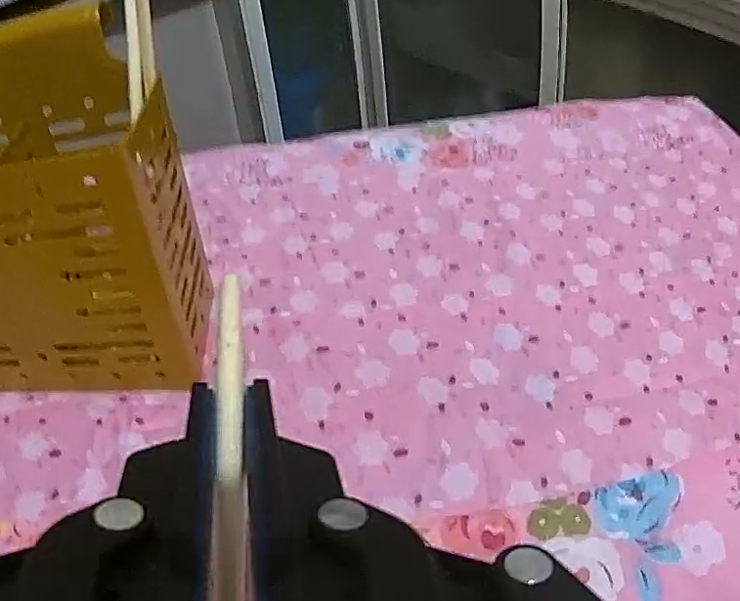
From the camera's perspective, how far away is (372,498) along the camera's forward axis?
0.236 m

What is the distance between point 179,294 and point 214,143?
1.164 m

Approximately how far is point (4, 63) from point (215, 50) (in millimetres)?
1070

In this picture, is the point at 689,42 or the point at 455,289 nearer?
the point at 455,289

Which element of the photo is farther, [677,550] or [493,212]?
[493,212]

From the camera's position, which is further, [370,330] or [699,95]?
[699,95]

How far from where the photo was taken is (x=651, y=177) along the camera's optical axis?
390mm

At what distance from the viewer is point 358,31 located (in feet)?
4.409

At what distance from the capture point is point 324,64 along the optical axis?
1352 millimetres

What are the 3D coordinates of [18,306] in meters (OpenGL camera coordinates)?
(-0.154, -0.005, -0.234)

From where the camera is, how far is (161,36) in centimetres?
109.0

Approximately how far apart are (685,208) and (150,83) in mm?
337

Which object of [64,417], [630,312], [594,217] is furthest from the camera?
[594,217]

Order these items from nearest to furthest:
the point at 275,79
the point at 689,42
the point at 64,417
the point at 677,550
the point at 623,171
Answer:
1. the point at 677,550
2. the point at 64,417
3. the point at 623,171
4. the point at 689,42
5. the point at 275,79

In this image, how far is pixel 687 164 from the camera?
39.7 cm

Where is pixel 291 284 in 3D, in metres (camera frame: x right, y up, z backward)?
(-0.043, 0.009, -0.327)

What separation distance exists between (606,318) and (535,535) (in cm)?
12.7

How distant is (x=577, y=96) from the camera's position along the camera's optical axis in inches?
40.85

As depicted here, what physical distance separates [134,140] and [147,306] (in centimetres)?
7.2

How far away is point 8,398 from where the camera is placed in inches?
10.55

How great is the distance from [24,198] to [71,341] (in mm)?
79

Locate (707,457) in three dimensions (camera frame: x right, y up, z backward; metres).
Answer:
(0.157, -0.073, -0.237)

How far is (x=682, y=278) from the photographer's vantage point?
1.043 feet
